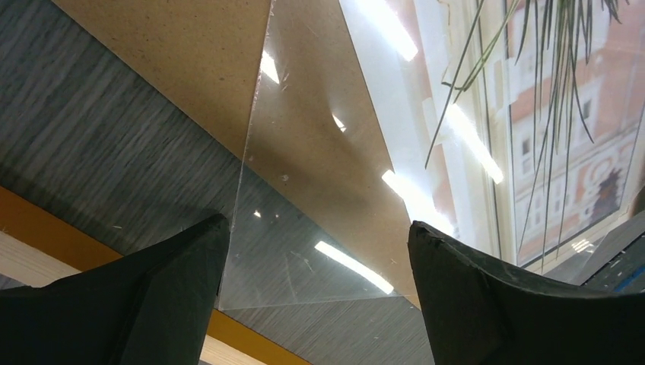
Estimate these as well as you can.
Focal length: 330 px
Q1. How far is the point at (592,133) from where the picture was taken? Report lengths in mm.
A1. 200 millimeters

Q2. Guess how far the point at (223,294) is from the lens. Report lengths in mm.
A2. 171 millimeters

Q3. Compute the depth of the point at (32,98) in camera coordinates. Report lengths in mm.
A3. 104 millimeters

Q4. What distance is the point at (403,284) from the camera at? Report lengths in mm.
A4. 216 millimeters

